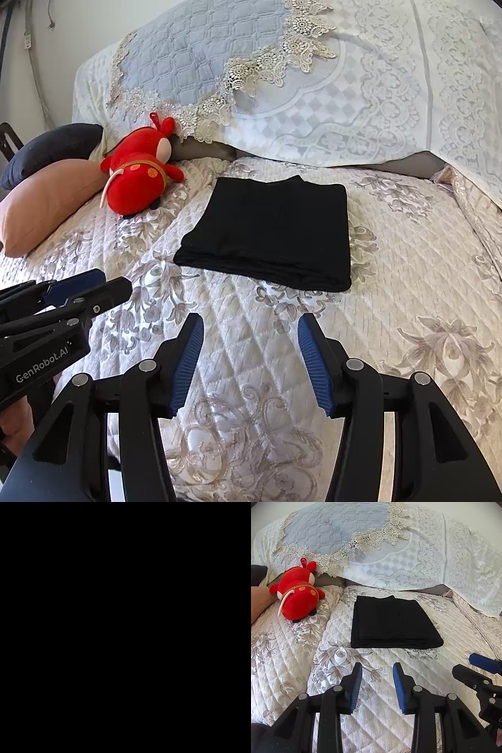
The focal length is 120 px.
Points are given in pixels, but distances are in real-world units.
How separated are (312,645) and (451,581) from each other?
2.080 ft

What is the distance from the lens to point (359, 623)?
276 mm

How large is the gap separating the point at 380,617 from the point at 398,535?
0.37 metres

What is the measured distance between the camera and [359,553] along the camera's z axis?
42.4 cm

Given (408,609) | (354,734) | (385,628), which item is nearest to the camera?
(354,734)

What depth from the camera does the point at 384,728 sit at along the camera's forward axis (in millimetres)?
133

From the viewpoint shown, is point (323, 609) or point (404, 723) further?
point (323, 609)

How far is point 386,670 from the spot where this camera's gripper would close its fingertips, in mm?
96

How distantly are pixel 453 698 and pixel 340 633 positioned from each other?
27.8 cm

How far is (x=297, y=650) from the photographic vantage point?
234 millimetres

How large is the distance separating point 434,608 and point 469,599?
31.7 centimetres

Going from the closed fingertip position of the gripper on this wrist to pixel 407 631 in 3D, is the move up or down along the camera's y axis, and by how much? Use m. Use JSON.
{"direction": "up", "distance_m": 0.034}

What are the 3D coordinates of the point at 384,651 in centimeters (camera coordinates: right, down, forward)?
(1.7, 5.1, 25.0)

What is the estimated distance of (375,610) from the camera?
0.31 metres

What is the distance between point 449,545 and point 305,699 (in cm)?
67.3

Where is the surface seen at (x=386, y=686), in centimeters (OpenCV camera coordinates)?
(1.7, 10.2, 18.9)

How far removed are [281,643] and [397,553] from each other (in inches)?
20.26

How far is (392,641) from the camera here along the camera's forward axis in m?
0.25

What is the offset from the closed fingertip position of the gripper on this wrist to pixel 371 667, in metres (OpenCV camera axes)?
(-0.009, 0.034, 0.089)

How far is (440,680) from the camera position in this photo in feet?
0.70

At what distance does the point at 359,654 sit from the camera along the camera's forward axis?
0.24 m

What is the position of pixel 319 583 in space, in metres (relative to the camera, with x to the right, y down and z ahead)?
(-0.263, -0.208, 0.482)

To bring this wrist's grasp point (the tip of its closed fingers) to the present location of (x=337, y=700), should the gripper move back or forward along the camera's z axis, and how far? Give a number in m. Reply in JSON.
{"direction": "back", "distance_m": 0.061}

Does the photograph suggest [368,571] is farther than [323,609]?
Yes

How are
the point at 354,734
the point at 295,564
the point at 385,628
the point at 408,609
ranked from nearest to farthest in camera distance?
the point at 354,734, the point at 385,628, the point at 408,609, the point at 295,564

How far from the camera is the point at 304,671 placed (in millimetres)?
211

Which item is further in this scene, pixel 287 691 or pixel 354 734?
pixel 287 691
